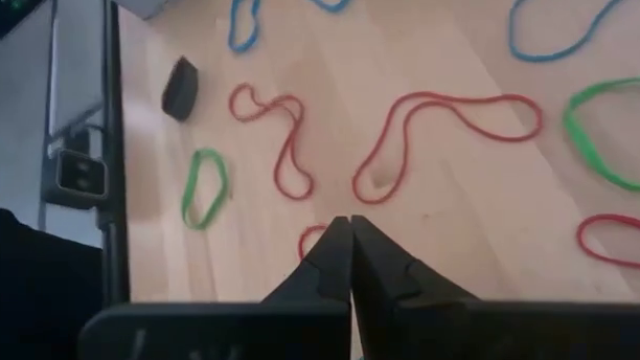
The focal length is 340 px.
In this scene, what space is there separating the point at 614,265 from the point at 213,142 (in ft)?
0.923

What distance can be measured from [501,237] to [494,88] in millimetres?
91

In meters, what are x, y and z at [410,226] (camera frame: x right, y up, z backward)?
(0.055, -0.028, -0.207)

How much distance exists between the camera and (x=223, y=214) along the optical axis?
0.272 metres

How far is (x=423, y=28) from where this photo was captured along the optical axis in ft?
0.798

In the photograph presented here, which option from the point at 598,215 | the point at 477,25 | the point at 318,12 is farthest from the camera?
the point at 318,12

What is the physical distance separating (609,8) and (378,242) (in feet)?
0.718

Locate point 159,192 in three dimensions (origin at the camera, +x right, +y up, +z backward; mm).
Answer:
(-148, -11, -312)

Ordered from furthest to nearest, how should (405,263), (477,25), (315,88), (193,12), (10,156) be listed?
1. (10,156)
2. (193,12)
3. (315,88)
4. (477,25)
5. (405,263)

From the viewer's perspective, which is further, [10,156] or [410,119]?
[10,156]

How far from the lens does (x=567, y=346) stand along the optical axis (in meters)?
0.036

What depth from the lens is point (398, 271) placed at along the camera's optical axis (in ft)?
0.229

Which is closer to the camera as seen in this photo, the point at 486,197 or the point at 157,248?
the point at 486,197

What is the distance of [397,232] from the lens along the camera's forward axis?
0.689ft

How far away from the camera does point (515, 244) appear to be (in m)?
0.182

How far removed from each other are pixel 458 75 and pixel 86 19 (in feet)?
1.729

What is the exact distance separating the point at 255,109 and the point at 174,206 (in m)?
0.112

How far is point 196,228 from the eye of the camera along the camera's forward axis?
0.919 ft

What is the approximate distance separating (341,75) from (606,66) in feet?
0.527

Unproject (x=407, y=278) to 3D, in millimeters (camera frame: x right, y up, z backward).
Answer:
(17, -19, -67)

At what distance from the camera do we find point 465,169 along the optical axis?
0.203 meters

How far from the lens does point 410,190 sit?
21.4 centimetres

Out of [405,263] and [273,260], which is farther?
[273,260]
